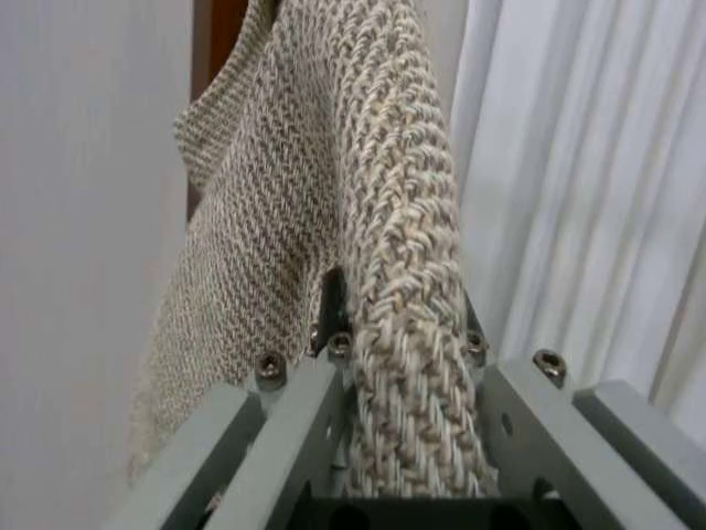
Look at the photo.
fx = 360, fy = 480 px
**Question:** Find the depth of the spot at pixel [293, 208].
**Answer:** The depth is 15.2 centimetres.

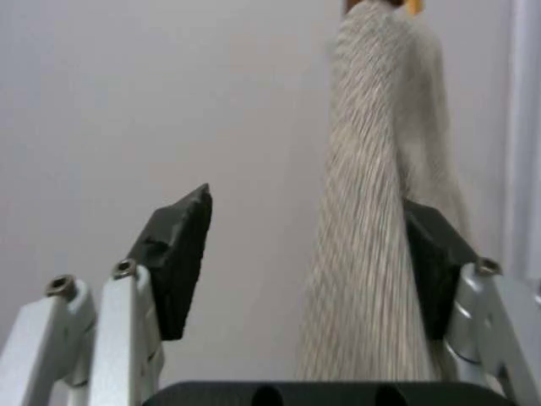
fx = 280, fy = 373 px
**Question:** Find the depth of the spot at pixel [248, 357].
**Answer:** The depth is 53.1 centimetres.

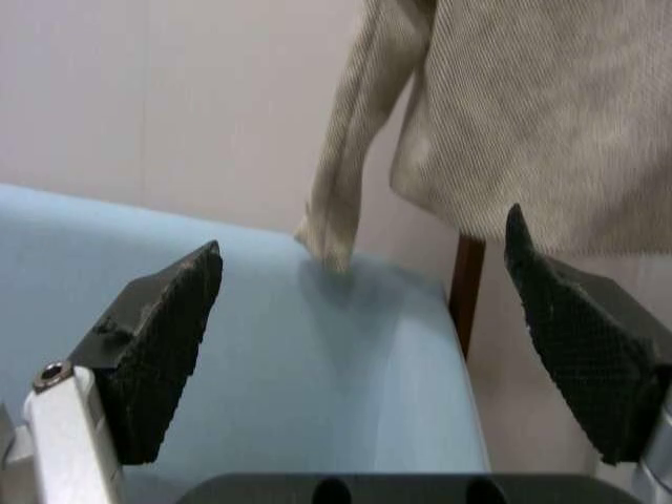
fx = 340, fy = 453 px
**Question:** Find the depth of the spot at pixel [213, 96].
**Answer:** The depth is 72.2 centimetres.

